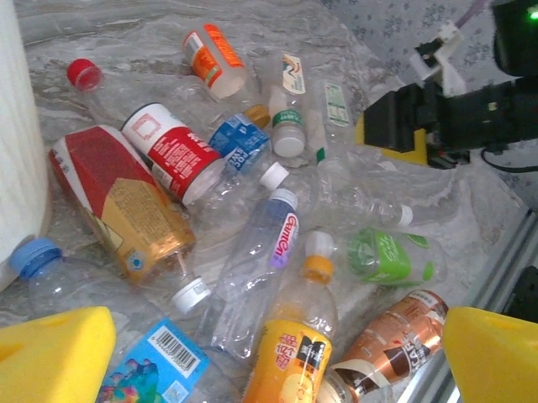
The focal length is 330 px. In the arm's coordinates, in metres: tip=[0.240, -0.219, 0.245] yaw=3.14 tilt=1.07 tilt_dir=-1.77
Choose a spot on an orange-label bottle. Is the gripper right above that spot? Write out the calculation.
Orange-label bottle: at (294, 353)
Where the gripper would land: (196, 380)
Gap right in the image ≈ 0.076 m
Gap up in the image ≈ 0.023 m
Image right, in the arm's axes = (cos(yaw), sin(yaw)) = (cos(3.14), sin(3.14)) = (-1.000, 0.002)
Image up, in the arm's axes = (-sin(yaw), cos(yaw)) = (-0.002, -1.000)
Move = gap right · image right + gap up · image up = 0.076 · (-1.000, 0.002) + 0.023 · (-0.002, -1.000) = (-0.076, -0.023) m
Target = tip + move = (0.240, -0.219) + (-0.076, -0.023) = (0.164, -0.242) m
Length of the move = √((-0.076)² + (-0.023)²) = 0.079 m
Lined up (within 0.02 m)? 0.079 ≥ 0.02, so no
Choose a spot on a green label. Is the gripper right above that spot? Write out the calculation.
Green label: at (288, 115)
Where the gripper would land: (196, 380)
Gap right in the image ≈ 0.080 m
Gap up in the image ≈ 0.304 m
Image right, in the arm's axes = (cos(yaw), sin(yaw)) = (cos(3.14), sin(3.14)) = (-1.000, 0.002)
Image up, in the arm's axes = (-sin(yaw), cos(yaw)) = (-0.002, -1.000)
Move = gap right · image right + gap up · image up = 0.080 · (-1.000, 0.002) + 0.304 · (-0.002, -1.000) = (-0.081, -0.304) m
Target = tip + move = (0.240, -0.219) + (-0.081, -0.304) = (0.159, -0.523) m
Length of the move = √((-0.081)² + (-0.304)²) = 0.315 m
Lined up (within 0.02 m)? 0.315 ≥ 0.02, so no
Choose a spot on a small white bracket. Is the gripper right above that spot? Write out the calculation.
Small white bracket: at (443, 71)
Where the gripper would land: (196, 380)
Gap right in the image ≈ 0.194 m
Gap up in the image ≈ 0.270 m
Image right, in the arm's axes = (cos(yaw), sin(yaw)) = (cos(3.14), sin(3.14)) = (-1.000, 0.002)
Image up, in the arm's axes = (-sin(yaw), cos(yaw)) = (-0.002, -1.000)
Move = gap right · image right + gap up · image up = 0.194 · (-1.000, 0.002) + 0.270 · (-0.002, -1.000) = (-0.195, -0.270) m
Target = tip + move = (0.240, -0.219) + (-0.195, -0.270) = (0.045, -0.489) m
Length of the move = √((-0.195)² + (-0.270)²) = 0.333 m
Lined up (within 0.02 m)? 0.333 ≥ 0.02, so no
